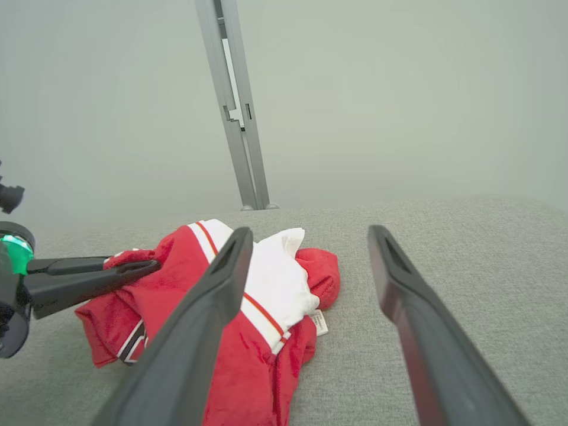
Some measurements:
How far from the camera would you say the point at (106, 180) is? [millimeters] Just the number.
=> 832
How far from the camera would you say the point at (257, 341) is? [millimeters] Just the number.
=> 202
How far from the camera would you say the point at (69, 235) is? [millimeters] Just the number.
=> 494
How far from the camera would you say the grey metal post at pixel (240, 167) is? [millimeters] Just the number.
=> 772
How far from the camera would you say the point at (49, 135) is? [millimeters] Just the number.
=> 785
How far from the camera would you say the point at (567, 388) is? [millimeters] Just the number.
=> 181
